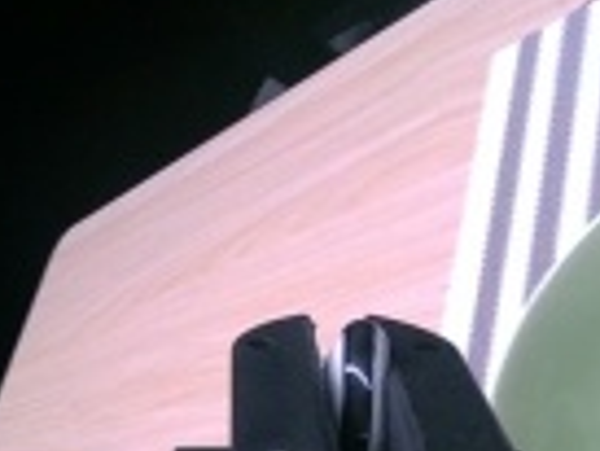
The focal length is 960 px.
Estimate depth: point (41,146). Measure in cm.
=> ~147.8 cm
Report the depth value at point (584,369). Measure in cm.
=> ~23.1 cm
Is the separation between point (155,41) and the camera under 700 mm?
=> No
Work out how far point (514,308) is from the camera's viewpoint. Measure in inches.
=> ~13.5 in
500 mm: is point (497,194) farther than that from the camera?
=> No
